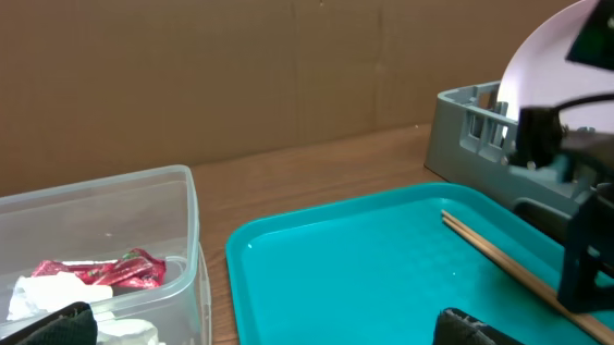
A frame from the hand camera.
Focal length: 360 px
Tell me whether the small red crinkled wrapper seen at (136, 271) is left or right of the end effector.
=> Left.
How far does the hand need to go straight ahead to be even with the small red crinkled wrapper seen at (136, 271)?
=> 7.6 inches.
